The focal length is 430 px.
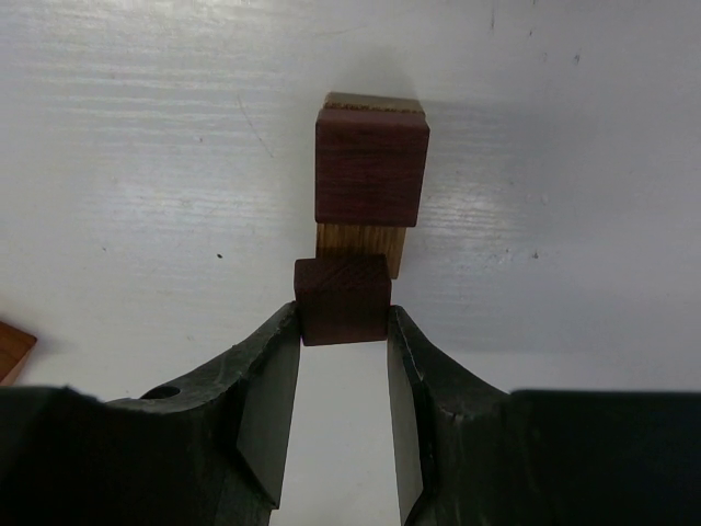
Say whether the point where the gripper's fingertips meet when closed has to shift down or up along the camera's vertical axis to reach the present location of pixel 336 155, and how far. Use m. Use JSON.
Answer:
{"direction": "up", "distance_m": 0.047}

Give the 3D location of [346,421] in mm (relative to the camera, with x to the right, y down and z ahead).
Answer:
(-7, 83, 220)

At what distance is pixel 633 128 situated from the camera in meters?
0.14

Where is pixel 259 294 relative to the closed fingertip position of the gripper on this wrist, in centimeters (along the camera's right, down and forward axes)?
(-3.5, -0.5, 2.6)

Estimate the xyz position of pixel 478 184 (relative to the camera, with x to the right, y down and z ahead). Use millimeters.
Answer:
(41, -26, 150)

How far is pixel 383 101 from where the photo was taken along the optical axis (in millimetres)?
133

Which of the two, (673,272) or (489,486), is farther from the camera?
(673,272)

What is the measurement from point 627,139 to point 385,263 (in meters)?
0.09

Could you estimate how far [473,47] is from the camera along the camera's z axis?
0.13 m

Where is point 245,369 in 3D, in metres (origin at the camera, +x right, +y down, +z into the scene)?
(-0.024, 0.023, 0.089)

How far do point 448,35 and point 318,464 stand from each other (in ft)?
0.72

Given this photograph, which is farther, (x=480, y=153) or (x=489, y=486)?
(x=480, y=153)

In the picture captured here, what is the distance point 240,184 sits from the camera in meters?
0.15

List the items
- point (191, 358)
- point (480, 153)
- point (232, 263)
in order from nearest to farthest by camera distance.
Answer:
point (480, 153) < point (232, 263) < point (191, 358)

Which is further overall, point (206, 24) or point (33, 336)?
point (33, 336)

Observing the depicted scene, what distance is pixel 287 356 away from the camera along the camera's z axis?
122 mm

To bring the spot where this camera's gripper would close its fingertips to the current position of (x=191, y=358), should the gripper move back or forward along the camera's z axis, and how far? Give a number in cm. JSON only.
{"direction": "forward", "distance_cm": 4.5}

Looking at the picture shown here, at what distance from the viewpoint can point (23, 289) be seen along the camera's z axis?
172 millimetres

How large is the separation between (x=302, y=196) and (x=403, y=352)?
0.242 feet

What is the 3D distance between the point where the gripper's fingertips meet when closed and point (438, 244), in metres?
0.04

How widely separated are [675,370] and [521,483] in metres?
0.22

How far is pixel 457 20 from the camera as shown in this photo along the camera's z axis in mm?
122

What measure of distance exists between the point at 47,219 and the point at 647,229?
0.22m

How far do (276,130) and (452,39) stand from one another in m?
0.06

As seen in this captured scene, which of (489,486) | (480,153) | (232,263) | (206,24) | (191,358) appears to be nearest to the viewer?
(489,486)

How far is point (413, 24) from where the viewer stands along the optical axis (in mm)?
122

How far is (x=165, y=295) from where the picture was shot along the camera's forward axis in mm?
175
